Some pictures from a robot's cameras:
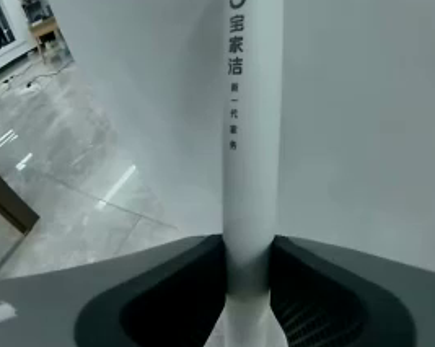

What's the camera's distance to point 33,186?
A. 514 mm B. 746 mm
B
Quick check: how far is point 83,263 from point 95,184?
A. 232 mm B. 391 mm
A
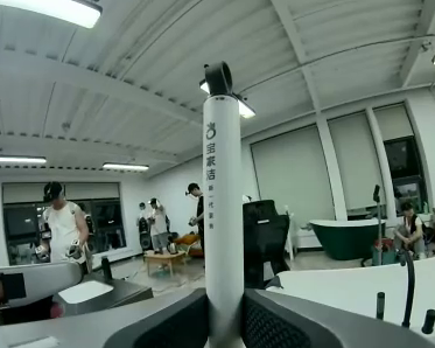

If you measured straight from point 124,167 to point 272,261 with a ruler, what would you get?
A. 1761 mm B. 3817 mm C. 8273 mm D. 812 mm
B
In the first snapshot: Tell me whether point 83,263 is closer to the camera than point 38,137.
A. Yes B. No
A
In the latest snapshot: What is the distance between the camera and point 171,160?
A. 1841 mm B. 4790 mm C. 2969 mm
B
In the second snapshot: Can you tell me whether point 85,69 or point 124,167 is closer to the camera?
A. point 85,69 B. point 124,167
A
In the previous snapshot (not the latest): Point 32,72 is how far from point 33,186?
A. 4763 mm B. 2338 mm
B
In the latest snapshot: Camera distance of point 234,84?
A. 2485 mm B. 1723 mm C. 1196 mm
A
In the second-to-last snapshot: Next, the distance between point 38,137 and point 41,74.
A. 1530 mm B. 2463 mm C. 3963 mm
A
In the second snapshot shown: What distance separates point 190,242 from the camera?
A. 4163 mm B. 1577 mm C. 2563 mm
A
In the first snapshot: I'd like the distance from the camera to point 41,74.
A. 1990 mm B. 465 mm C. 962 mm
A
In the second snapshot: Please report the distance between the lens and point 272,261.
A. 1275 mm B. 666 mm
A
